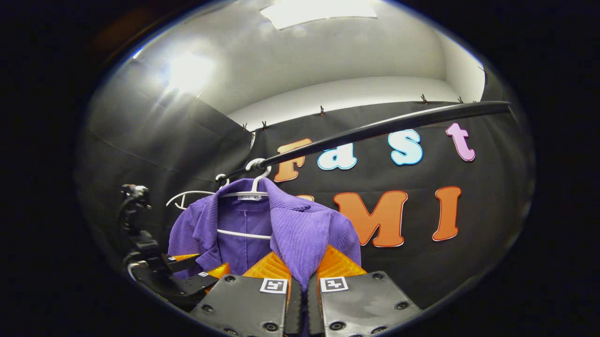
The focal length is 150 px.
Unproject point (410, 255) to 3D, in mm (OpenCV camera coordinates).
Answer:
(499, 435, 444)

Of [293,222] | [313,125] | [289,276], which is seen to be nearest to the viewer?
[289,276]

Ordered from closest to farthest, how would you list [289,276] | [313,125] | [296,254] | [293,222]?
[289,276]
[296,254]
[293,222]
[313,125]

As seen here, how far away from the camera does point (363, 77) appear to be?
1450mm

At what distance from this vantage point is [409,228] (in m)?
0.504

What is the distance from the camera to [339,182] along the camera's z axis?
77.6 cm

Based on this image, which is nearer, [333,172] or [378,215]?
[378,215]

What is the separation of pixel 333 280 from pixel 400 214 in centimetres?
67.4

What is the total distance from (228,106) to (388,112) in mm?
2452

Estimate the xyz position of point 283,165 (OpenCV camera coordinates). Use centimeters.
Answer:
(-12.2, -5.0, 102.3)

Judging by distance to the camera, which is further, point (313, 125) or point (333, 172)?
point (313, 125)

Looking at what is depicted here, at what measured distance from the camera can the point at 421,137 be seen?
24.37 inches

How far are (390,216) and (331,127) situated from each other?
2.381ft

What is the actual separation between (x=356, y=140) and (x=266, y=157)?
103.4 centimetres

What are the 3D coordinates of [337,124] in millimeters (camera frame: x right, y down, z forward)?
(244, -369, 957)

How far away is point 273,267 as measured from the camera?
3.29 inches

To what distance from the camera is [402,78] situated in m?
1.175

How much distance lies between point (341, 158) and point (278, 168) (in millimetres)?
444

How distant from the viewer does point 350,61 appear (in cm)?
127.1

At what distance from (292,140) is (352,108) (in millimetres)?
519

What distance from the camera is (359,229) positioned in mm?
627

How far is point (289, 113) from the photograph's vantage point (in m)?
1.674

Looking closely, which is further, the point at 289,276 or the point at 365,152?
the point at 365,152
